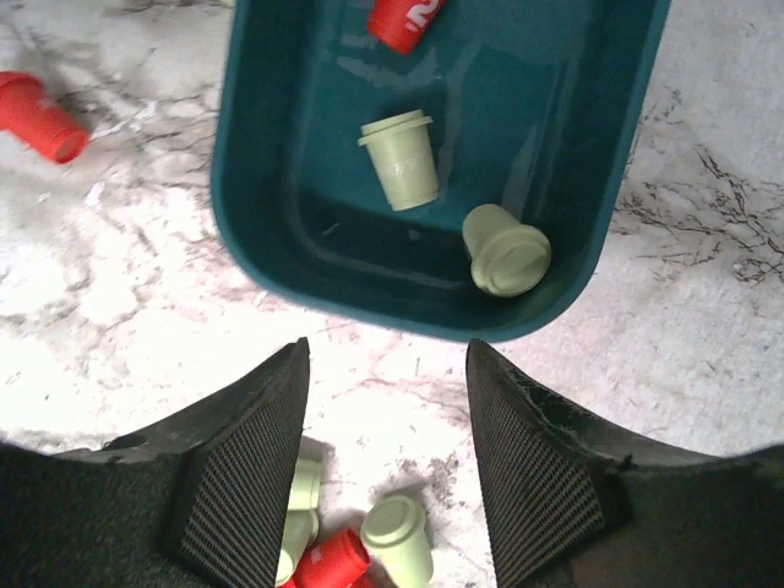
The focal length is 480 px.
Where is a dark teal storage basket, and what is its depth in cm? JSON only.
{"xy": [532, 85], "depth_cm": 24.2}
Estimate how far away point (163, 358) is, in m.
0.286
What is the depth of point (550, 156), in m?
0.244
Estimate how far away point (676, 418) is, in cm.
26.0
